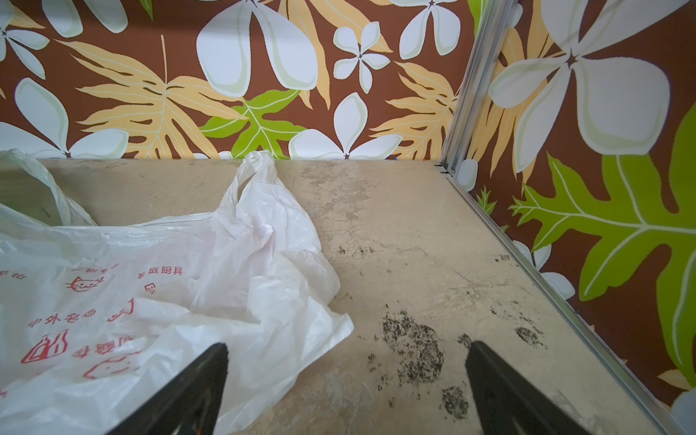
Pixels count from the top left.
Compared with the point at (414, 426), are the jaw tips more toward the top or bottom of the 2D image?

top

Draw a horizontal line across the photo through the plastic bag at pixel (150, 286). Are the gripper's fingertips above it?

no

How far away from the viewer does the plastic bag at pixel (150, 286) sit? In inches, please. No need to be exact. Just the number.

7

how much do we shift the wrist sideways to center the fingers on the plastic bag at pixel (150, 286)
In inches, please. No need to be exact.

left: 6

